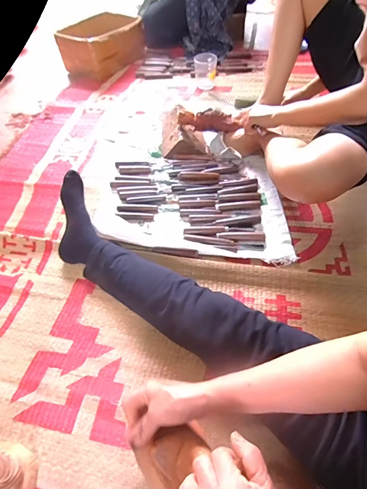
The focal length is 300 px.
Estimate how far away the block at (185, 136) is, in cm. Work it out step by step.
Edges: (179, 104), (179, 155)
True span ~ 16.3 cm
Span in pixels = 155 - 104 = 51 px
Distance from the camera = focal length * true span / span in pixels = 300 * 16.3 / 51 = 95.9 cm
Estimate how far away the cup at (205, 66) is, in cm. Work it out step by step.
Edges: (211, 52), (211, 80)
True span ~ 10.6 cm
Span in pixels = 80 - 52 = 28 px
Distance from the camera = focal length * true span / span in pixels = 300 * 10.6 / 28 = 113.6 cm
